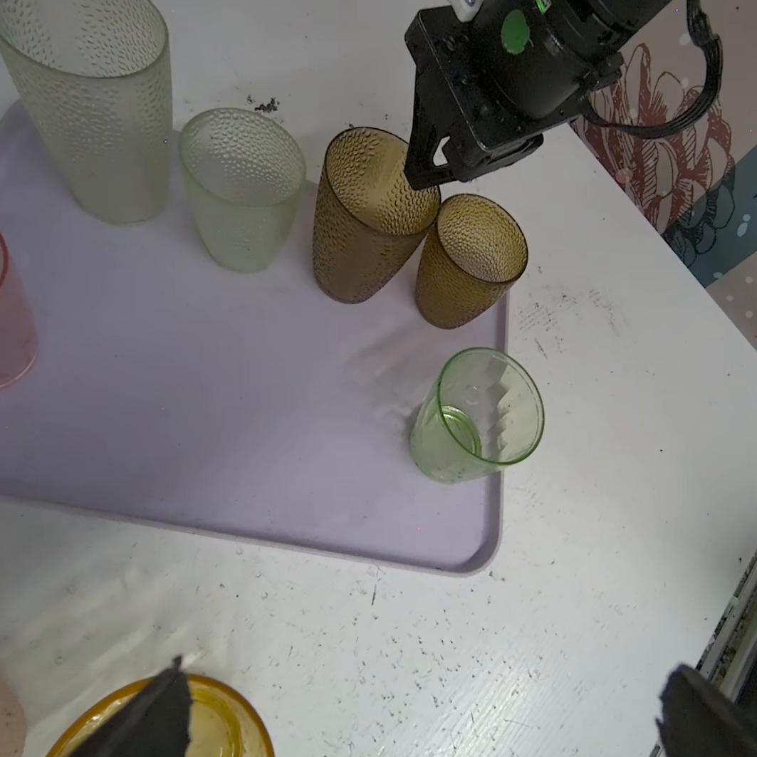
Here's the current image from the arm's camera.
Which way should the camera pan to bring the tray at column 216, row 400 to the centre of the view, right or left? -> left
If the camera image were accidentally flipped horizontally once, which side of the gripper would the frosted tumbler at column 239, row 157 be on, left or right? -> right
